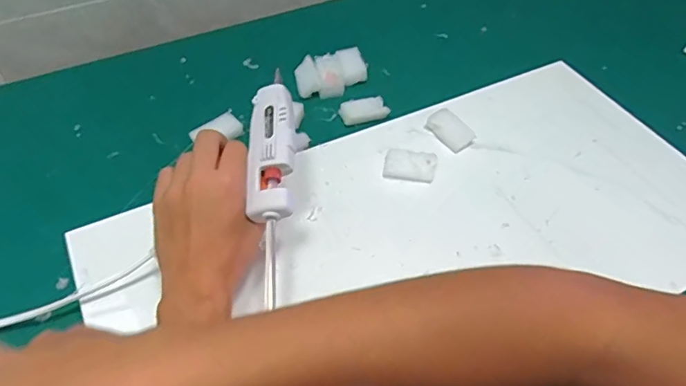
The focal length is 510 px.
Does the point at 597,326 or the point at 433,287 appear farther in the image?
the point at 433,287

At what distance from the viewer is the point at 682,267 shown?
45.2 centimetres

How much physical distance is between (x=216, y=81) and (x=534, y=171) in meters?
0.390

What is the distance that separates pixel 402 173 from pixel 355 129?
0.093 m

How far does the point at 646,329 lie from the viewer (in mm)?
240

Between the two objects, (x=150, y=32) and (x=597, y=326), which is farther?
(x=150, y=32)

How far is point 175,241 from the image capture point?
0.370 metres

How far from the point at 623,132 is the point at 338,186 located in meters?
0.326

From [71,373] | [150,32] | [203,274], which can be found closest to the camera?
[71,373]

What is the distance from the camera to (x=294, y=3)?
2.699 ft

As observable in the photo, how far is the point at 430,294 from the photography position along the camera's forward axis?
27.1 cm

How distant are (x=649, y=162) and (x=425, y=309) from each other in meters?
0.404

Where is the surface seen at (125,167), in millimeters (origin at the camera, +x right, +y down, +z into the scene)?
(-229, -27, 543)

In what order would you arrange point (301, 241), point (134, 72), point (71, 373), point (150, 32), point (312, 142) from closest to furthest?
point (71, 373)
point (301, 241)
point (312, 142)
point (134, 72)
point (150, 32)

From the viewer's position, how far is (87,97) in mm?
614

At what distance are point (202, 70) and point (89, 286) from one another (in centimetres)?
32.3

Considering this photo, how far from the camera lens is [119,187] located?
526mm

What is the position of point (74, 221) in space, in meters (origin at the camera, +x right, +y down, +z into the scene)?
(-0.257, 0.027, 0.492)

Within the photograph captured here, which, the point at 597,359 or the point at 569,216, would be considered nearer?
the point at 597,359

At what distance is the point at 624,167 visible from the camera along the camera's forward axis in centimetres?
53.4

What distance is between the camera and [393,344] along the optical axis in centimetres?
25.2

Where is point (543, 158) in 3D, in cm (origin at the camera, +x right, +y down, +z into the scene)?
(21.0, -3.7, 53.9)

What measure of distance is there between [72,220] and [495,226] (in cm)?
40.2
